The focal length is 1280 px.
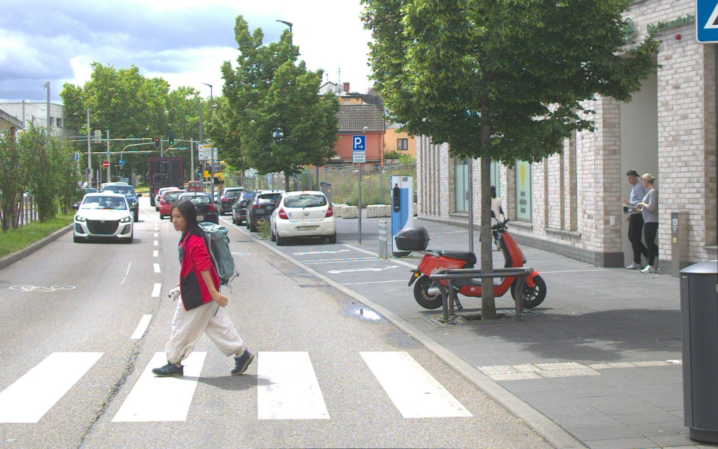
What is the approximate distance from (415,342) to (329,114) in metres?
26.4

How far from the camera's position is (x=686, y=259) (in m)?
20.5

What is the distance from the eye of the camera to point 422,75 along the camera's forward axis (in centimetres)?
1362

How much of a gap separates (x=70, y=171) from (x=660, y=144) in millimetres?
32814

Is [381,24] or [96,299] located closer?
[381,24]

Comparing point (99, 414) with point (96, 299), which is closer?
point (99, 414)

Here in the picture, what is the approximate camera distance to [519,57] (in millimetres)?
14823

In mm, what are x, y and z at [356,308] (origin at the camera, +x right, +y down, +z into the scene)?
(-8, 1216, 17706)

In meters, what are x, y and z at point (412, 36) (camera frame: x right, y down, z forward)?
(0.68, -2.21, 15.57)

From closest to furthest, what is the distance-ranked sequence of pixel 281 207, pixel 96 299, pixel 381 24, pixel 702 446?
1. pixel 702 446
2. pixel 381 24
3. pixel 96 299
4. pixel 281 207

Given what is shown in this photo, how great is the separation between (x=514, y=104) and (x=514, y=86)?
37 centimetres

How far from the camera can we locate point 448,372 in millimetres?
11492

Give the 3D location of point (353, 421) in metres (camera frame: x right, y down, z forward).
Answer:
(-0.02, 1.38, 8.85)

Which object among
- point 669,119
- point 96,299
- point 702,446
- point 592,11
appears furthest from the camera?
point 669,119

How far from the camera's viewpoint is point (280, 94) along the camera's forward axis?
133ft

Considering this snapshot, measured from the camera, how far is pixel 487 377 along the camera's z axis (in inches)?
428

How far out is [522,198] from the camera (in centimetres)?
3416

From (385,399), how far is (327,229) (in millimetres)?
25727

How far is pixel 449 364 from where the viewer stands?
12046 mm

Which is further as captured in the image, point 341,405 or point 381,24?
point 381,24

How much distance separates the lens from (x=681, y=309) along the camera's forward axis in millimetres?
15959

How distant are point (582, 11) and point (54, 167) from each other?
3596 centimetres

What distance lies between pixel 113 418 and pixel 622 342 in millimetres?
5956
